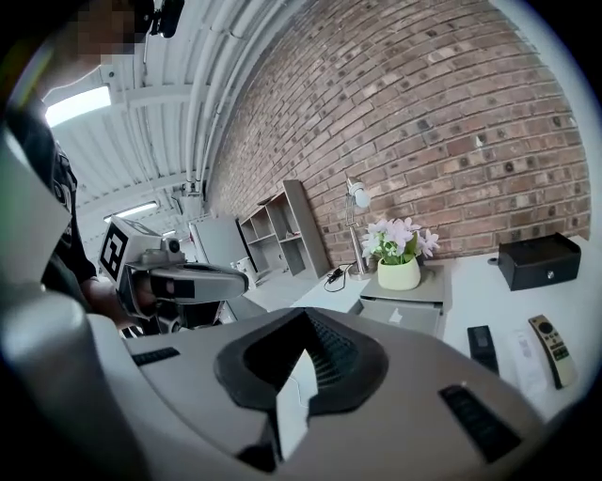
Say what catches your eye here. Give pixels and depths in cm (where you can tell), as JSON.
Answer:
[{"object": "black remote", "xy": [482, 347]}, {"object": "grey drawer", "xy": [404, 315], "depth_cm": 28.5}]

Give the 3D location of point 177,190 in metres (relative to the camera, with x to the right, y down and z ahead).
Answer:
(-3.023, -1.174, 2.598)

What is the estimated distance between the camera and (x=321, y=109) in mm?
579

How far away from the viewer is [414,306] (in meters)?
0.289

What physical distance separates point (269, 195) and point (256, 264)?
761 mm

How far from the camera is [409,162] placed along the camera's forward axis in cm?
43.2

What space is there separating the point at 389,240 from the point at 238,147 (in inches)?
64.62

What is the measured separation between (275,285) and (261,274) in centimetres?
47.3

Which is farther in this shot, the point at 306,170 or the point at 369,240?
the point at 306,170

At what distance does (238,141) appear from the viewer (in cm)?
123.5

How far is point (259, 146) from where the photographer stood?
1.022 meters

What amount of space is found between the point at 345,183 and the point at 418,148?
352 mm

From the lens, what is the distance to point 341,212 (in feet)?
2.391

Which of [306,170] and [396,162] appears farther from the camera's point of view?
[306,170]

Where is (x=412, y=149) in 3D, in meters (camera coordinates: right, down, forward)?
(0.405, -0.338, 0.404)

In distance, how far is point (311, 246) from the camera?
82.4 centimetres

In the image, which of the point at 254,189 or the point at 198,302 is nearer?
the point at 198,302

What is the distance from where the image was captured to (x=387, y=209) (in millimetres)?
561
